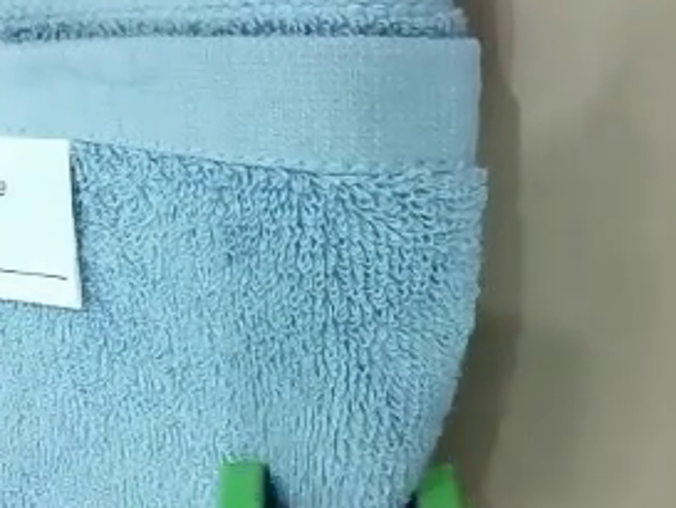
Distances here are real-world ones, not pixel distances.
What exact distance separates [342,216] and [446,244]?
15mm

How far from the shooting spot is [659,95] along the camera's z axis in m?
0.132

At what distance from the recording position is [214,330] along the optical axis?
141 mm

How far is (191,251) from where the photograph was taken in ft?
0.455

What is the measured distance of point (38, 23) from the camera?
0.141m

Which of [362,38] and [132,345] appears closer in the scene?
[362,38]

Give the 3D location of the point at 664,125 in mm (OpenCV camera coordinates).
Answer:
(51, -20, 132)

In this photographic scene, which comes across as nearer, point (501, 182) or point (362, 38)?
point (362, 38)

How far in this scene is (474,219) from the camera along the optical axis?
0.129m

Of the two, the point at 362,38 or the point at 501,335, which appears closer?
the point at 362,38

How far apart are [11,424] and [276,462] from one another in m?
0.059

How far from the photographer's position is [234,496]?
133 millimetres

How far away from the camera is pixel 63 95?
14.0cm

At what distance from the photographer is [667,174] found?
0.134m

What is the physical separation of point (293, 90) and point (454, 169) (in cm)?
2.5

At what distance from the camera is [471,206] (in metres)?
0.128

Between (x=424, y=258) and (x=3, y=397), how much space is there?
89 mm

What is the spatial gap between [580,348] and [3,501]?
11.6cm

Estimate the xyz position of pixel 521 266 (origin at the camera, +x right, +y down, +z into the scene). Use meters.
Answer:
(0.030, 0.002, 0.146)

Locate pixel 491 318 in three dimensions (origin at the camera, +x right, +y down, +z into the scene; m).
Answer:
(0.026, 0.011, 0.150)
